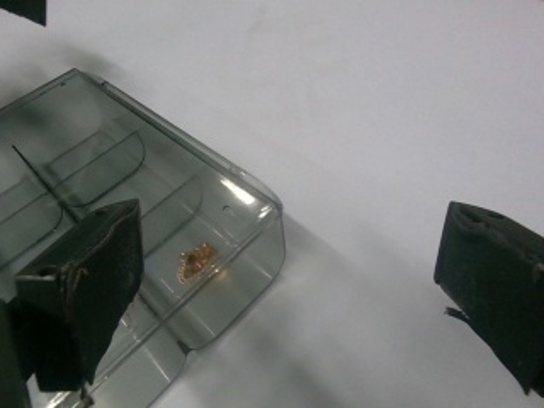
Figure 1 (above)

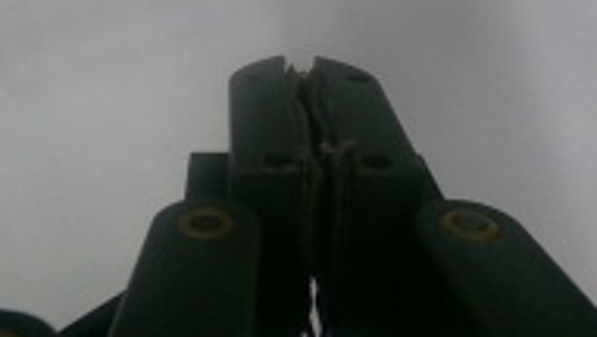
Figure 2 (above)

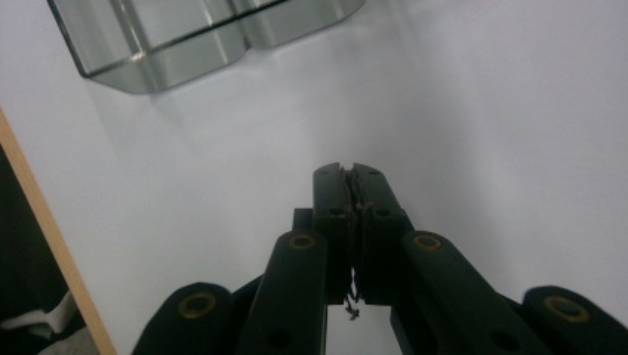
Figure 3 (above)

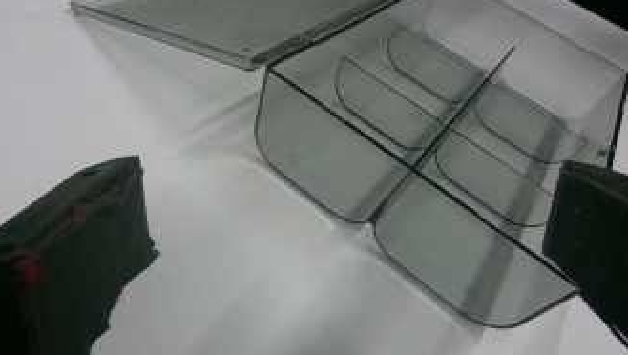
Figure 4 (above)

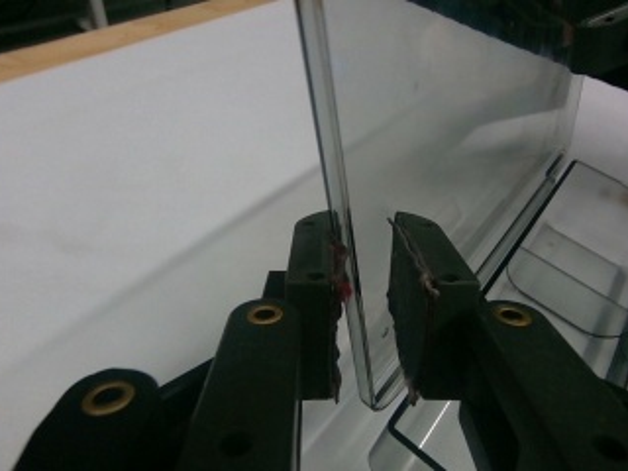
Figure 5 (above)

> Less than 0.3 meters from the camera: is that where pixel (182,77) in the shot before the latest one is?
yes
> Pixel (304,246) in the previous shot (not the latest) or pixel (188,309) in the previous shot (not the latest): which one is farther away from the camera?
pixel (304,246) in the previous shot (not the latest)
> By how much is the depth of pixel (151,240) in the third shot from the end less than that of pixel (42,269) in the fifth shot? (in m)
0.027 meters
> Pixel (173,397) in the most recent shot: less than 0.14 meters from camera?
yes
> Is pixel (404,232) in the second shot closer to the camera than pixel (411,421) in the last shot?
yes
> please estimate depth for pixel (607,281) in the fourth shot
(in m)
0.076 meters
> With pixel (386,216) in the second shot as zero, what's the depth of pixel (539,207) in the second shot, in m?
0.175 meters
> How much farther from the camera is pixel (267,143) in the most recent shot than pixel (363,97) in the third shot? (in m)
0.105 meters
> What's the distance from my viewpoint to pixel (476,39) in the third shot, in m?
0.169 meters
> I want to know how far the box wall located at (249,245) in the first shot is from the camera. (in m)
0.138 meters
